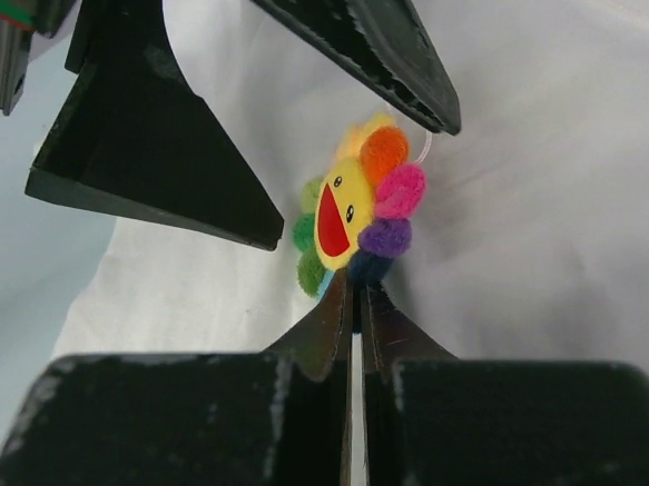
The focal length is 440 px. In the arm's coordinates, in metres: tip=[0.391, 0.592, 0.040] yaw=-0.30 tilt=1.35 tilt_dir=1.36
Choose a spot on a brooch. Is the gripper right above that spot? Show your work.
Brooch: pixel (354, 210)
Spot straight below the gripper: (357, 278)
Error right in the picture ≈ 0.007 m
Error up in the picture ≈ 0.016 m
Picture right, in the arm's axes = (cos(yaw), sin(yaw)) = (cos(-0.30), sin(-0.30)) = (0.955, -0.296)
Picture up, in the arm's axes = (-sin(yaw), cos(yaw)) = (0.296, 0.955)
Move = error right · picture right + error up · picture up = 0.007 · (0.955, -0.296) + 0.016 · (0.296, 0.955) = (0.011, 0.013) m
New position = tip + move = (0.391, 0.592) + (0.011, 0.013) = (0.402, 0.605) m
Length of the move = √(0.011² + 0.013²) = 0.017 m
Lined up (within 0.02 m)? 0.017 < 0.02, so yes
